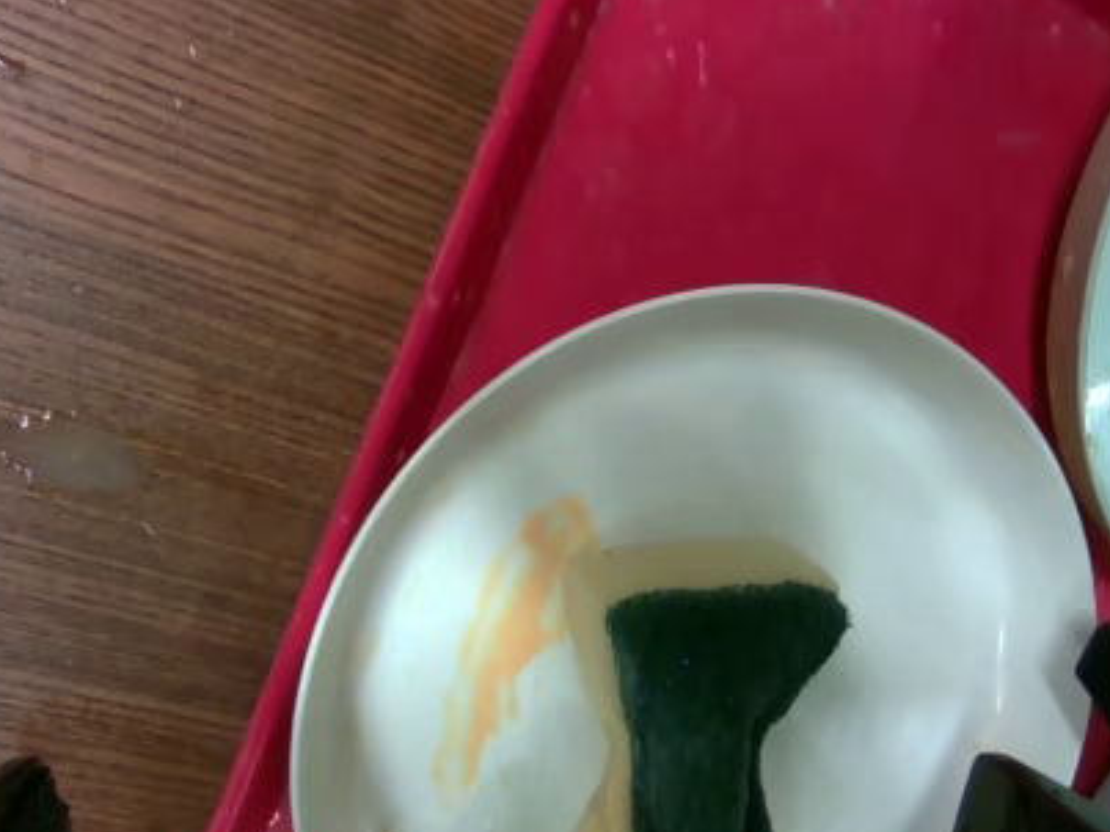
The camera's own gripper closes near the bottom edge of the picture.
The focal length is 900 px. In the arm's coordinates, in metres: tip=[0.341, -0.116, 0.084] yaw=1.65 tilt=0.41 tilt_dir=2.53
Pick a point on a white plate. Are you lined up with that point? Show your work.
White plate: pixel (747, 409)
Spot straight below the gripper: (391, 593)
Offset right in the picture ~ 0.076 m
Offset up in the picture ~ 0.038 m
Picture right, in the arm's axes = (cos(yaw), sin(yaw)) = (cos(1.65), sin(1.65)) = (-0.079, 0.997)
Picture up, in the arm's axes = (-sin(yaw), cos(yaw)) = (-0.997, -0.079)
Move = offset right * picture right + offset up * picture up = 0.076 * (-0.079, 0.997) + 0.038 * (-0.997, -0.079) = (-0.044, 0.073) m
New position = tip + move = (0.341, -0.116) + (-0.044, 0.073) = (0.297, -0.043) m
Distance to move = sqrt((-0.044)**2 + 0.073**2) = 0.085 m
Lined up (within 0.02 m)? 0.085 >= 0.02, so no
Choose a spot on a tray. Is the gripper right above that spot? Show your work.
Tray: pixel (808, 139)
Spot straight below the gripper: (391, 593)
Offset right in the picture ~ 0.091 m
Offset up in the picture ~ 0.095 m
Picture right, in the arm's axes = (cos(yaw), sin(yaw)) = (cos(1.65), sin(1.65)) = (-0.079, 0.997)
Picture up, in the arm's axes = (-sin(yaw), cos(yaw)) = (-0.997, -0.079)
Move = offset right * picture right + offset up * picture up = 0.091 * (-0.079, 0.997) + 0.095 * (-0.997, -0.079) = (-0.102, 0.083) m
New position = tip + move = (0.341, -0.116) + (-0.102, 0.083) = (0.239, -0.033) m
Distance to move = sqrt((-0.102)**2 + 0.083**2) = 0.132 m
Lined up (within 0.02 m)? 0.132 >= 0.02, so no
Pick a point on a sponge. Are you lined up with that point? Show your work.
Sponge: pixel (711, 640)
Spot straight below the gripper: (391, 593)
Offset right in the picture ~ 0.069 m
Offset up in the picture ~ -0.013 m
Picture right, in the arm's axes = (cos(yaw), sin(yaw)) = (cos(1.65), sin(1.65)) = (-0.079, 0.997)
Picture up, in the arm's axes = (-sin(yaw), cos(yaw)) = (-0.997, -0.079)
Move = offset right * picture right + offset up * picture up = 0.069 * (-0.079, 0.997) + (-0.013) * (-0.997, -0.079) = (0.008, 0.070) m
New position = tip + move = (0.341, -0.116) + (0.008, 0.070) = (0.349, -0.046) m
Distance to move = sqrt(0.008**2 + 0.070**2) = 0.070 m
Lined up (within 0.02 m)? 0.070 >= 0.02, so no
